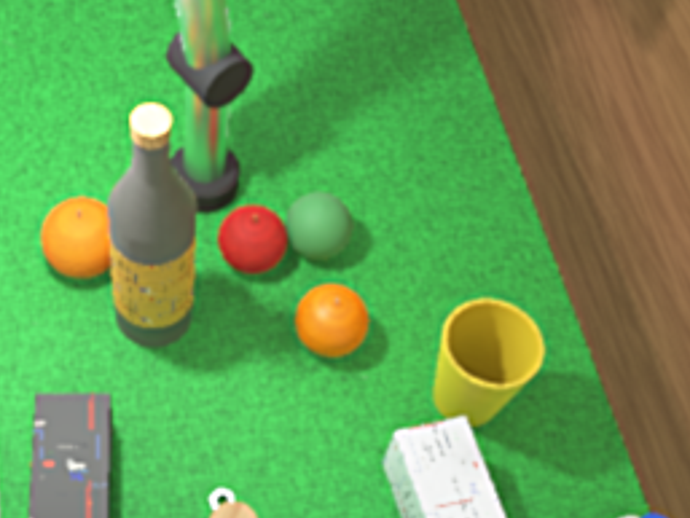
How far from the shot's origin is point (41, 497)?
96.3 cm

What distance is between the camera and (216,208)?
3.975ft

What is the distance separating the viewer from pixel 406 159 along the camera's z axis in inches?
50.70

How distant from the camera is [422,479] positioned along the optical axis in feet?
3.342

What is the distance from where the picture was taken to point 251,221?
114.4 cm

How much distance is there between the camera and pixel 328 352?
1.117 meters

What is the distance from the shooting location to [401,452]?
1033mm

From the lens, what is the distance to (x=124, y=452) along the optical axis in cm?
106.7
